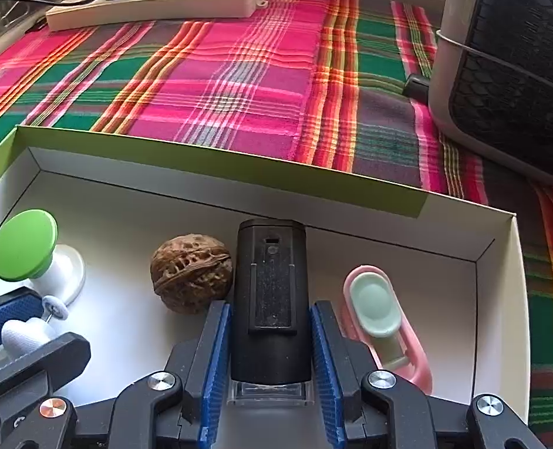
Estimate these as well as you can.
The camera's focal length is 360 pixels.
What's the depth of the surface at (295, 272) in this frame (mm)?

120

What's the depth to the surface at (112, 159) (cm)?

15.4

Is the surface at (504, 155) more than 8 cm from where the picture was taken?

yes

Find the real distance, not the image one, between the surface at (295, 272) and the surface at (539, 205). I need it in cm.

15.3

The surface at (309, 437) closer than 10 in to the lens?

yes

